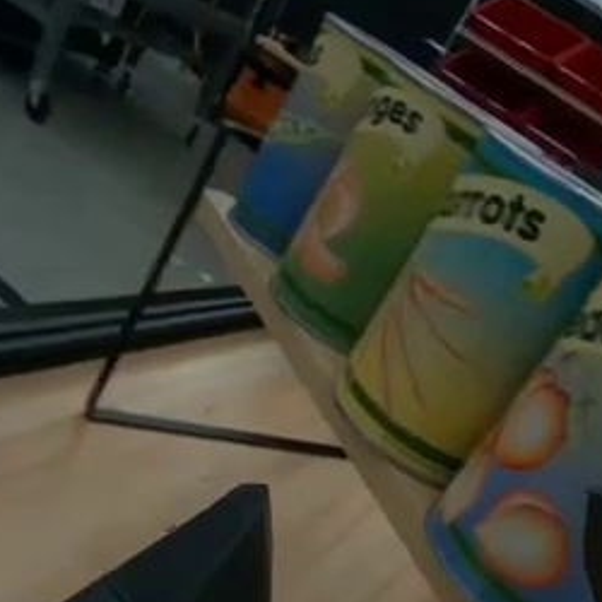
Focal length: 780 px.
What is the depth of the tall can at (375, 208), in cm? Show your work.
True size ~ 9.9 cm
Edges: (308, 328), (443, 89)
Size in pixels = sqrt((443 - 308)**2 + (328 - 89)**2) = 274 px
Distance = focal length * true size / size in pixels = 780 * 9.9 / 274 = 28.2 cm
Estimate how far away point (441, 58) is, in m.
3.513
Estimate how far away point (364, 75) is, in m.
0.319
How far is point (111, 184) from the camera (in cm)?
324.6
